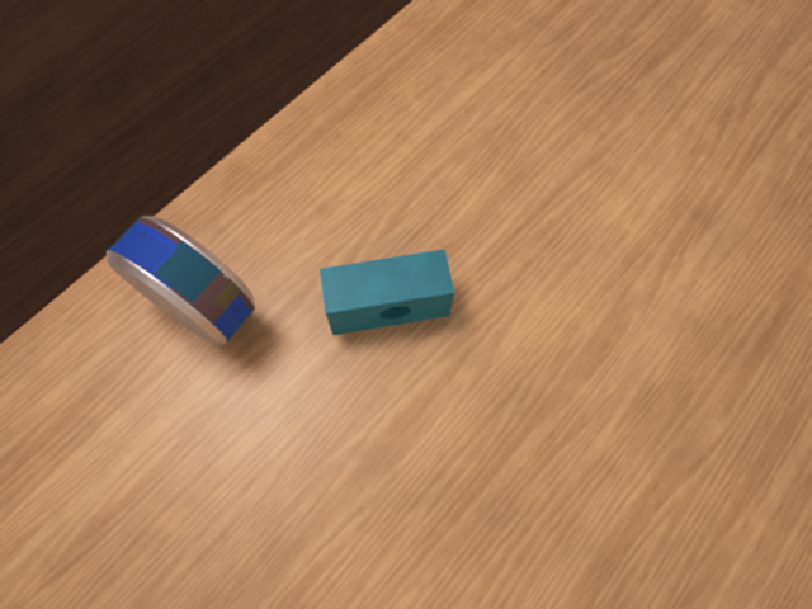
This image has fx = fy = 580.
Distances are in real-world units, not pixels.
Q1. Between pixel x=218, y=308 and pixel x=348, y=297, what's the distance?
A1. 7 centimetres.

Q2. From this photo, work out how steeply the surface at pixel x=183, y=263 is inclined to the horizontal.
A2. 22 deg.

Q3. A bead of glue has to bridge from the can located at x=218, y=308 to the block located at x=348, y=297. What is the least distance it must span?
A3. 4 centimetres.

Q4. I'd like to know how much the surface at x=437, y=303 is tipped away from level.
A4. 90 deg.

